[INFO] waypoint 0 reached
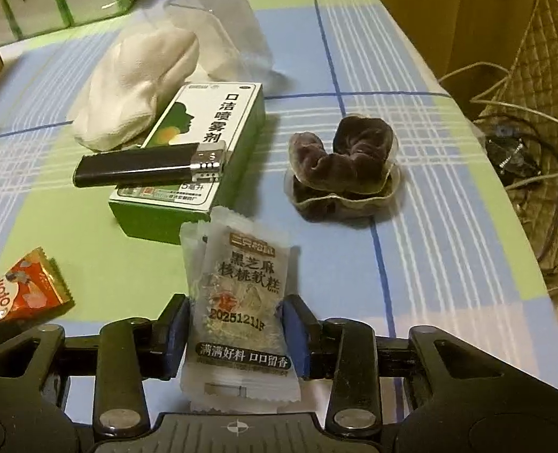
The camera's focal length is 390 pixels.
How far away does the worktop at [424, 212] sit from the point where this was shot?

About 8.6 inches.

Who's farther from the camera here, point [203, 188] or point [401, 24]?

Point [401, 24].

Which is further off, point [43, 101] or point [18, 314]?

Point [43, 101].

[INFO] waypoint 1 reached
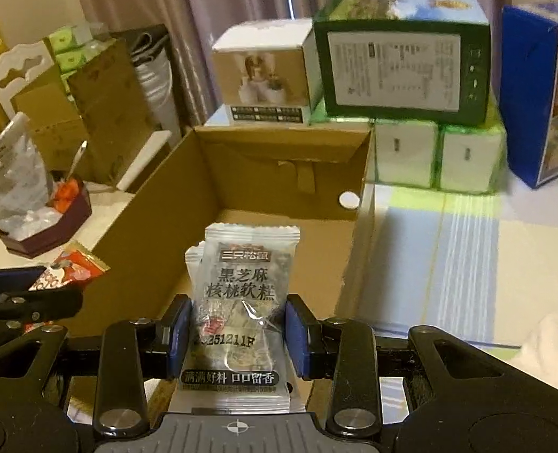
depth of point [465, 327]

About 14.2 inches.

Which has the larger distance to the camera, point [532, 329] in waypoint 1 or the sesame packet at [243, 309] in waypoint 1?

Point [532, 329] in waypoint 1.

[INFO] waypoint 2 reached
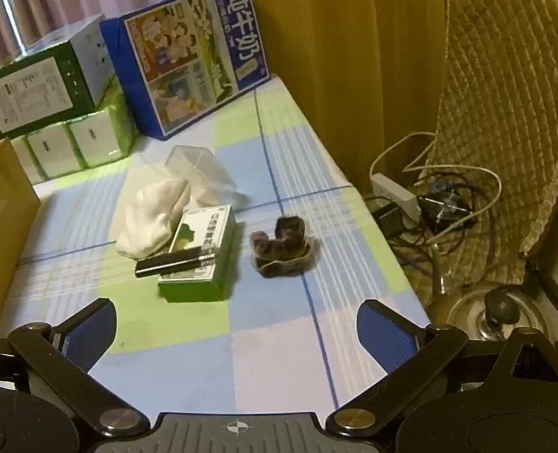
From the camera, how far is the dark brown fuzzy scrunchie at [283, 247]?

About 14.9 inches.

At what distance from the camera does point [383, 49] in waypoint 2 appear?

About 34.2 inches.

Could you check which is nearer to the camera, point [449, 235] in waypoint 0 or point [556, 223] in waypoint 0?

Point [449, 235] in waypoint 0.

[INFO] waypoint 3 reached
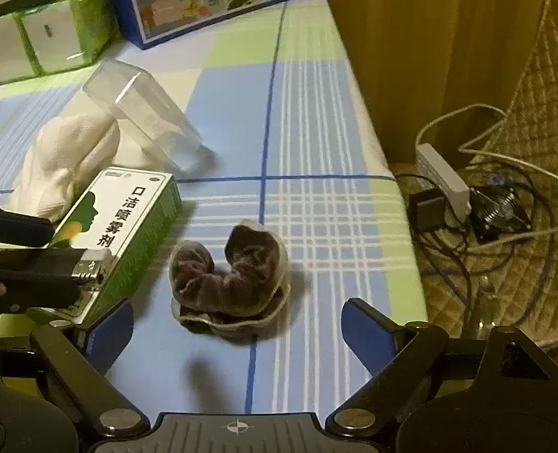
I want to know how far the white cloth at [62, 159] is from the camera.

About 9.4 inches.

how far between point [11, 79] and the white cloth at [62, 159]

About 13.2 inches.

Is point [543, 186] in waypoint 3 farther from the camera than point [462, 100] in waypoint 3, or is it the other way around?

Point [462, 100] in waypoint 3.

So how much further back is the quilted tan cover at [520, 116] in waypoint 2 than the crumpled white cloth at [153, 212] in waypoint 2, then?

About 7.7 inches.

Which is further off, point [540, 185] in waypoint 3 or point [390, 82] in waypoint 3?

Point [390, 82] in waypoint 3.

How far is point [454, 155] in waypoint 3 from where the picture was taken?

About 32.3 inches.

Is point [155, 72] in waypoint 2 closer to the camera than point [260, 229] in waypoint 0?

No.

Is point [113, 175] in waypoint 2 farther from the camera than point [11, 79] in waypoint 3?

Yes.

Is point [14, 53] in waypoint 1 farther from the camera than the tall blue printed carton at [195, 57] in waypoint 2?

Yes.

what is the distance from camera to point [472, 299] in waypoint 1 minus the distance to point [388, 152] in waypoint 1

About -4.5 inches.

